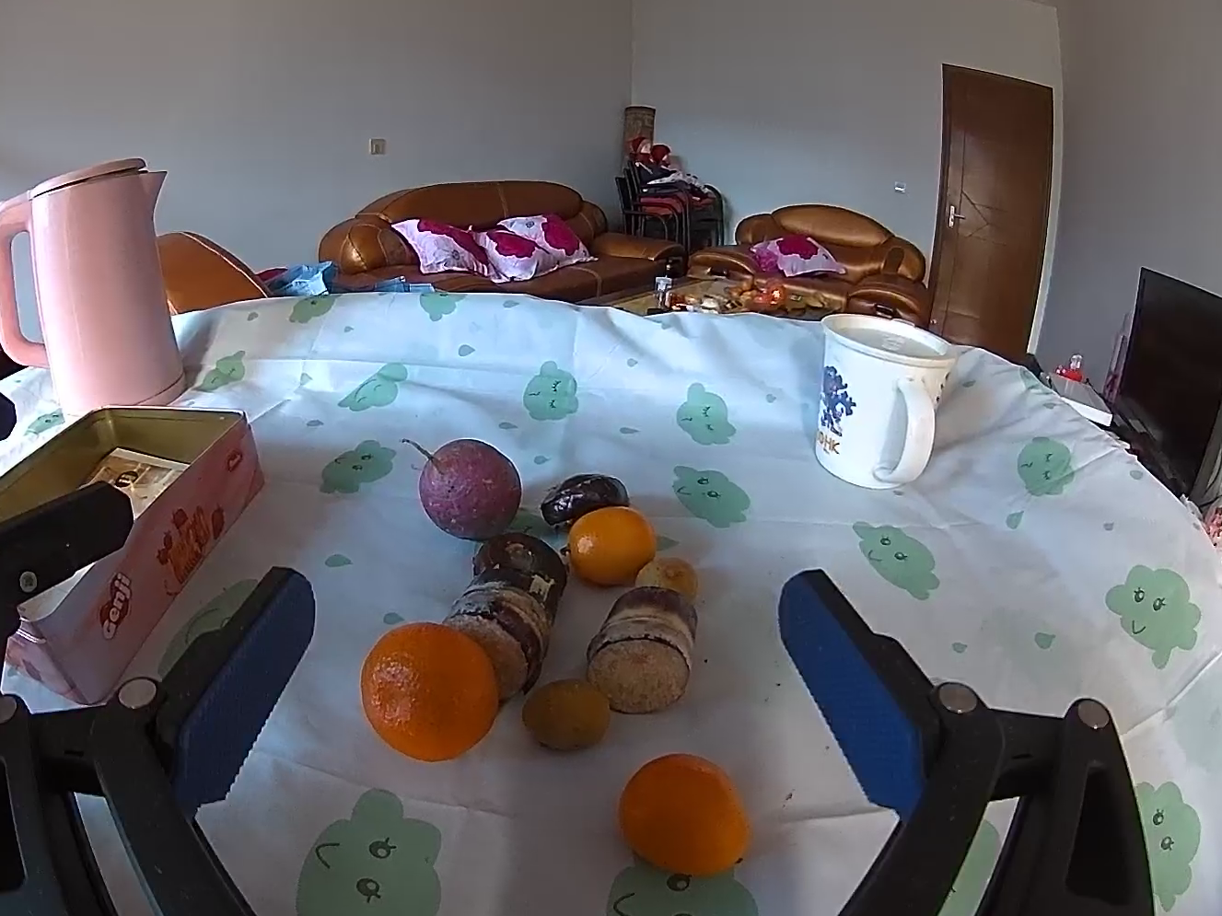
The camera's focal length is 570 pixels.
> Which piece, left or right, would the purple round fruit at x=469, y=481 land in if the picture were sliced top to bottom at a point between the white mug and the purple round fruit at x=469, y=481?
left
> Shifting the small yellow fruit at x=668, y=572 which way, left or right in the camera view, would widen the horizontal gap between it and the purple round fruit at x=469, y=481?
right
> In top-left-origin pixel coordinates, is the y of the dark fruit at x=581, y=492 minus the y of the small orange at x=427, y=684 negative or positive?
negative
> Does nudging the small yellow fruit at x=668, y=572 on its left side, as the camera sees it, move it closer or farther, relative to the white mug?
closer
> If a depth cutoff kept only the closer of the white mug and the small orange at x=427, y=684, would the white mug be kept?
no
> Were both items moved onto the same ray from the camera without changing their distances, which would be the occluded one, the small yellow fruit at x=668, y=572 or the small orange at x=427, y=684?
the small yellow fruit
